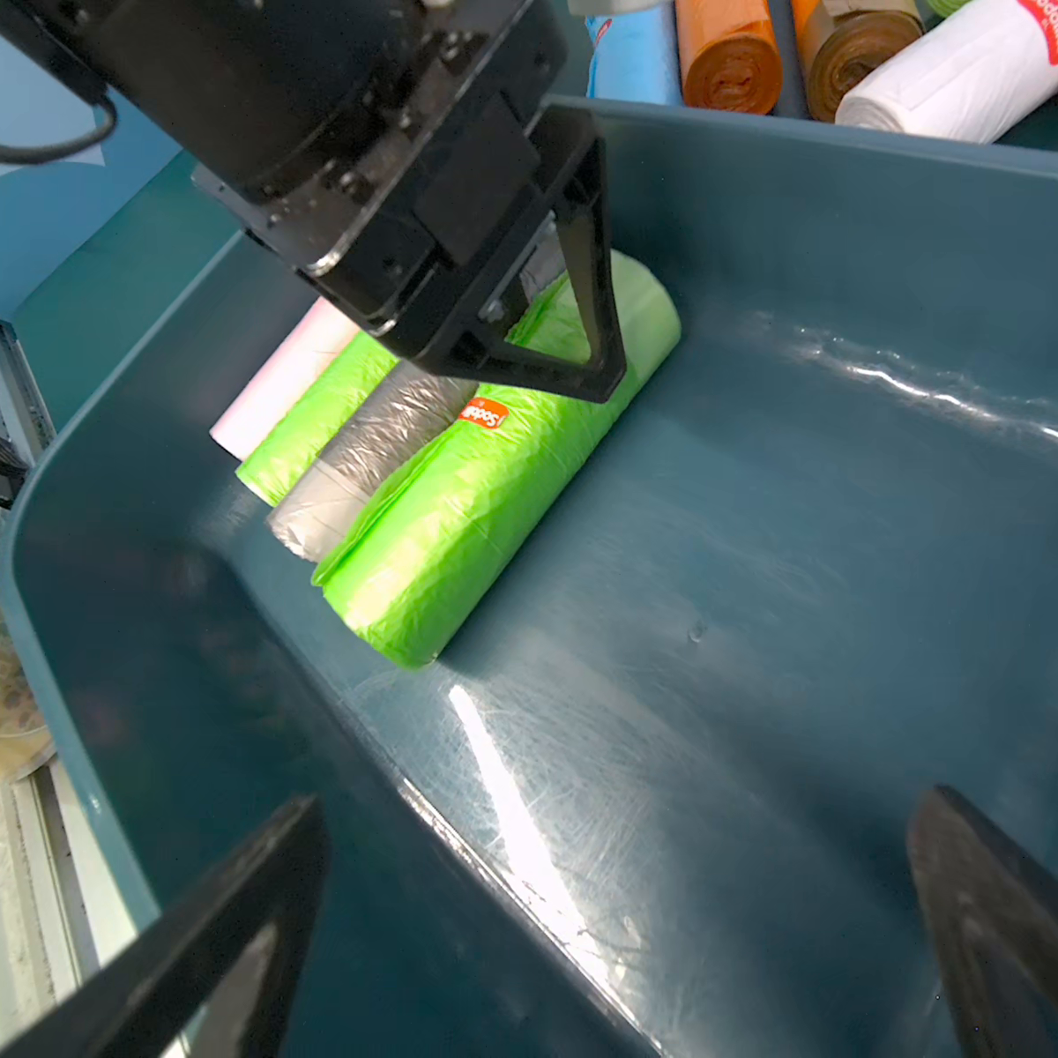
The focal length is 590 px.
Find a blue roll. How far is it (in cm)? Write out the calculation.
Location: (632, 68)
Endpoints: (589, 62), (677, 54)
Span in pixels = sqrt((677 - 589)**2 + (62 - 54)**2) = 88 px
Real span ~ 4.4 cm
Distance from the camera = focal length * real span / span in pixels = 590 * 4.4 / 88 = 29.5 cm
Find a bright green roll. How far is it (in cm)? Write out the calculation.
Location: (438, 534)
Endpoints: (460, 418), (557, 495)
Span in pixels = sqrt((557 - 460)**2 + (495 - 418)**2) = 124 px
Real span ~ 4.1 cm
Distance from the camera = focal length * real span / span in pixels = 590 * 4.1 / 124 = 19.5 cm
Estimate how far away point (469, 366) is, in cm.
13.8
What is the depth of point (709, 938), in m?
0.16
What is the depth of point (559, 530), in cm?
22.4
